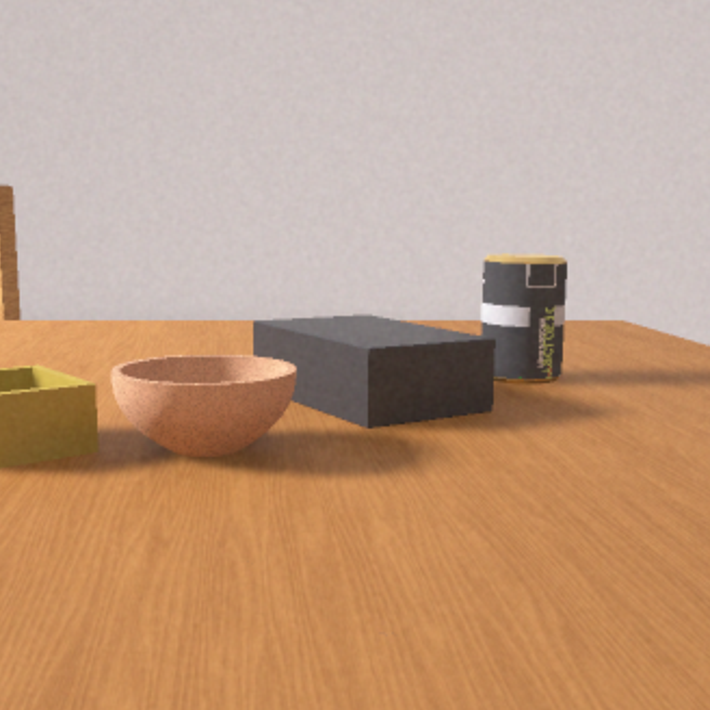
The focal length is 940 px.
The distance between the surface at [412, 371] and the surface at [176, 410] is 7 in.
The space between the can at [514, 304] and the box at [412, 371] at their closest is 3 in.
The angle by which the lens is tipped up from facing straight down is 81 degrees.
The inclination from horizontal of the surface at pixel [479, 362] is 90 degrees.
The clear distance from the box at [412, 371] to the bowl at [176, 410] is 2 in.
